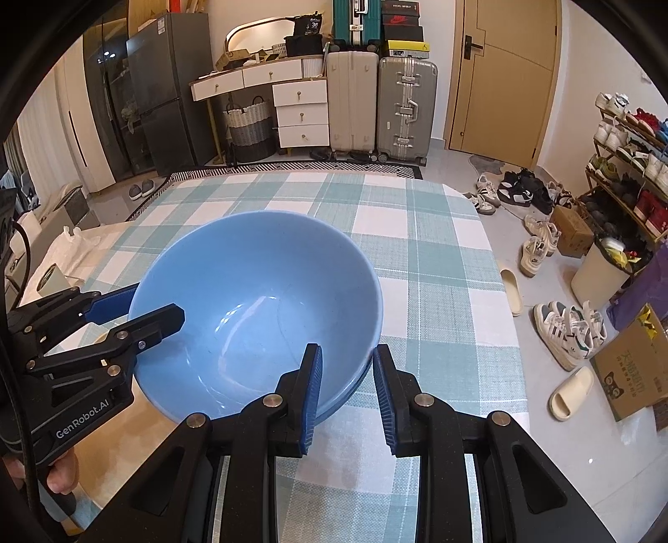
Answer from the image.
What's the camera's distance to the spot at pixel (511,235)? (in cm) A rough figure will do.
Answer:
Looks like 117 cm.
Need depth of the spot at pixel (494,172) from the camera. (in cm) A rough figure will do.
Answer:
About 172 cm from the camera.
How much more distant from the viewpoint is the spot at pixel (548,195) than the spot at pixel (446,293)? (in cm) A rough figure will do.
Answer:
Around 99 cm, I think.
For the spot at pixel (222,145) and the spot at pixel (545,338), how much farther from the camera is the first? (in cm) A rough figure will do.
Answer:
by 108 cm
